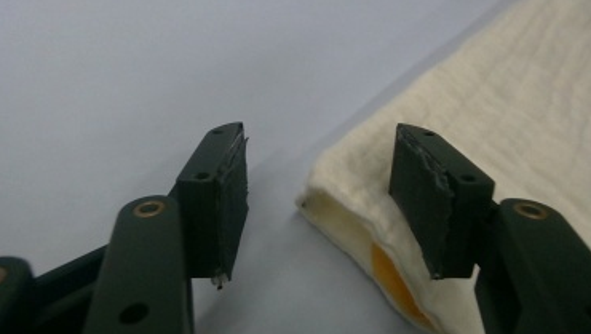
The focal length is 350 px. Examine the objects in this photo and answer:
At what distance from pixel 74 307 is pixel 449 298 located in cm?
8.5

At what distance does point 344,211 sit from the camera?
102 mm

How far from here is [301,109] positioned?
0.131 metres

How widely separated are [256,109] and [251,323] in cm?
7.3

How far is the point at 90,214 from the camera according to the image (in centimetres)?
11.0

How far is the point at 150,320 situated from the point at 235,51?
0.116 m

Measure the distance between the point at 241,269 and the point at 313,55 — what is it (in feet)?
0.293

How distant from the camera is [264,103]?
5.19 inches

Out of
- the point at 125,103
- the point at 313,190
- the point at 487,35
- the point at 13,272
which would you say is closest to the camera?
the point at 13,272

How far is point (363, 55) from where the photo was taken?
0.144 meters

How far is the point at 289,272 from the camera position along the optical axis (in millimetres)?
105

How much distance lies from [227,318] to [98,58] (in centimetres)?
11.3

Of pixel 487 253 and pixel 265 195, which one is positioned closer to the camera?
pixel 487 253

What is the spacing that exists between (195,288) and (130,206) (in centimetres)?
4.0

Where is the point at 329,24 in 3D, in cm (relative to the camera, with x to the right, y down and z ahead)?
(1.5, -6.3, 15.1)

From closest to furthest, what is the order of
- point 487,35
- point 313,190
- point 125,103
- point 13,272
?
point 13,272, point 313,190, point 125,103, point 487,35

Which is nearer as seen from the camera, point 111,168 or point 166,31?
point 111,168

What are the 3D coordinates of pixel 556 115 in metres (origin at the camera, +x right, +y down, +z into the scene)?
(0.101, -0.020, 0.133)

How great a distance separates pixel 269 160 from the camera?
0.398 ft

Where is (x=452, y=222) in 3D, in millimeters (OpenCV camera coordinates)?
(35, 12, 76)

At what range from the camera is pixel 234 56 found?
14.1 cm

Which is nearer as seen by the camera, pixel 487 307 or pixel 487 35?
pixel 487 307

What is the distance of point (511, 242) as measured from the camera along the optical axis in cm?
6.4
